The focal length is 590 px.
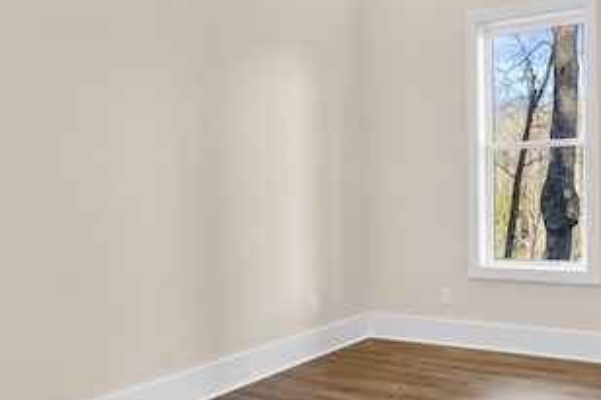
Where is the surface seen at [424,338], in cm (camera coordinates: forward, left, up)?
(407, -88, -98)

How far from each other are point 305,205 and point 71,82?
64.2 inches

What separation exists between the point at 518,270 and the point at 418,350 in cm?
85

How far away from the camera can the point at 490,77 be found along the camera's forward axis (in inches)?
155

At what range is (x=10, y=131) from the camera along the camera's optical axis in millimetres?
2472

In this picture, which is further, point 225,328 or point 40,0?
point 225,328

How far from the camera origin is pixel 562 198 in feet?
11.9

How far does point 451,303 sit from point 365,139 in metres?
1.36

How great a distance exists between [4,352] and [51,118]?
0.92 metres

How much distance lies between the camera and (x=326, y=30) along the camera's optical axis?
4.10 m

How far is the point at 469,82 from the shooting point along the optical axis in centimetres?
389

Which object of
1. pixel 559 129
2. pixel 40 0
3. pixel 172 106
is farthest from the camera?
pixel 559 129

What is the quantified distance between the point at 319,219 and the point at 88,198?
163 cm

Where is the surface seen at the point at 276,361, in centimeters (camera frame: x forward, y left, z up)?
(358, 12, -96)

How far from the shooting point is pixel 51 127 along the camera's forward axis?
260 centimetres

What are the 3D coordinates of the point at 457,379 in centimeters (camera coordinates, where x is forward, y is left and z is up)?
(318, -88, -100)

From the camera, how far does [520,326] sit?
3.66 metres

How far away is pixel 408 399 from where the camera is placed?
2.92 metres

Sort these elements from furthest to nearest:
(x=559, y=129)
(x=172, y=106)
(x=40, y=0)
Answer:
(x=559, y=129) > (x=172, y=106) > (x=40, y=0)

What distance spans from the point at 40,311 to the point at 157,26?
1.39m

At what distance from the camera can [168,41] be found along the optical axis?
3.06 m

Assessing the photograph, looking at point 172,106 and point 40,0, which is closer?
point 40,0

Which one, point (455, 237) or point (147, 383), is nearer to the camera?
point (147, 383)
